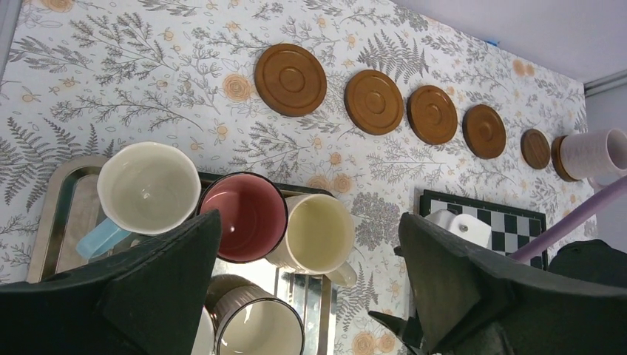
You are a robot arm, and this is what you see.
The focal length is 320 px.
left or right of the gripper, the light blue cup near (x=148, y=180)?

Left.

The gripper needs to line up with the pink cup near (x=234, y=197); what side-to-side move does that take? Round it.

10 cm left.

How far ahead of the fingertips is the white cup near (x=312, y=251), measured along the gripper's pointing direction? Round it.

12 cm.

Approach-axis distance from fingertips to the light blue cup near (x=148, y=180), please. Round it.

14 cm.

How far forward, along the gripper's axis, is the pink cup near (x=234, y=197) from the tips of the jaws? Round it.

17 cm.

